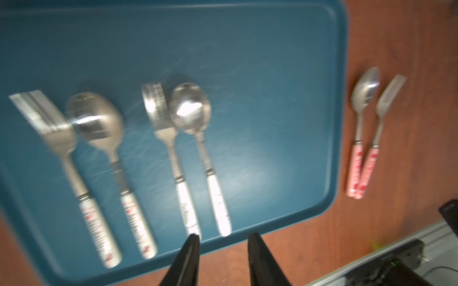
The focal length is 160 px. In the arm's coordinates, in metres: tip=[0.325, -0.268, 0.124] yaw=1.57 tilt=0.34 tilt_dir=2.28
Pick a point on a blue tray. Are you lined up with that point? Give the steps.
Blue tray: at (263, 54)
Spot straight below the gripper: (204, 167)
Offset right in the picture ≈ 0.070 m
Offset up in the picture ≈ 0.119 m
Picture right, in the arm's axes = (cos(yaw), sin(yaw)) = (cos(1.57), sin(1.57)) = (0.001, 1.000)
Picture up, in the arm's axes = (-sin(yaw), cos(yaw)) = (-1.000, 0.001)
Move = offset right · picture right + offset up · picture up = 0.070 · (0.001, 1.000) + 0.119 · (-1.000, 0.001) = (-0.119, 0.070) m
New position = tip + move = (0.325, -0.268) + (-0.119, 0.070) = (0.206, -0.198) m
Length of the move = √((-0.119)² + 0.070²) = 0.138 m
Lined up (within 0.02 m)? 0.138 ≥ 0.02, so no
